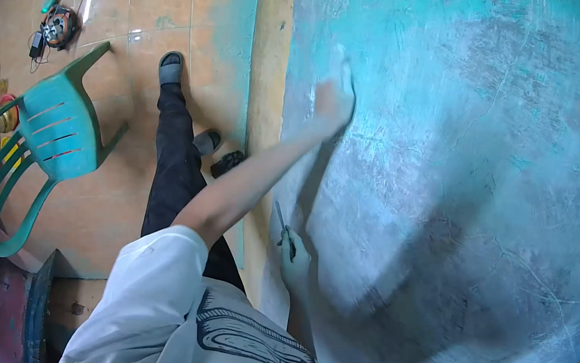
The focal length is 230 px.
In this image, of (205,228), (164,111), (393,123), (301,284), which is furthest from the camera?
(164,111)

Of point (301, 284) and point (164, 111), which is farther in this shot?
point (164, 111)

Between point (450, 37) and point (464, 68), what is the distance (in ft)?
0.144

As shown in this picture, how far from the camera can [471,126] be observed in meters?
0.200

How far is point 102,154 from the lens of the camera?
0.651m

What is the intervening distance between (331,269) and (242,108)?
3.005 ft

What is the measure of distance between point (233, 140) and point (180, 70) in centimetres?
50.0

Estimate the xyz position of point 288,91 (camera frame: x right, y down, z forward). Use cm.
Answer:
(-0.4, -26.9, 66.8)

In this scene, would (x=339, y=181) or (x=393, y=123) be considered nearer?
(x=393, y=123)

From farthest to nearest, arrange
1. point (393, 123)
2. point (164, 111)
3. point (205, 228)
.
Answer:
1. point (164, 111)
2. point (393, 123)
3. point (205, 228)

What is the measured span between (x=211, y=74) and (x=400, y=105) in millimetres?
953

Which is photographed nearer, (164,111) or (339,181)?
(339,181)

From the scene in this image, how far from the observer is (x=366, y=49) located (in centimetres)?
34.2

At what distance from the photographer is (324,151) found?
52.3cm

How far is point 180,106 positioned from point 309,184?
55.1 cm

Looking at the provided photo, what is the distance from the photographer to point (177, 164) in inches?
21.54

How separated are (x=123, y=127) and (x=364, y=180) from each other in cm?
111.0

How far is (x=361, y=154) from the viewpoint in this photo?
40.8 cm

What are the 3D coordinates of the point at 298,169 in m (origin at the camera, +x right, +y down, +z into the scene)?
(0.025, -0.034, 0.675)

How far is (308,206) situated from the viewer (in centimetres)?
64.6

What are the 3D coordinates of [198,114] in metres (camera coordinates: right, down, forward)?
(-0.464, -0.337, 1.087)

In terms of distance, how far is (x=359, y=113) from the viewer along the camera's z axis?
0.397 metres

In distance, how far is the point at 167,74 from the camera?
2.804 feet
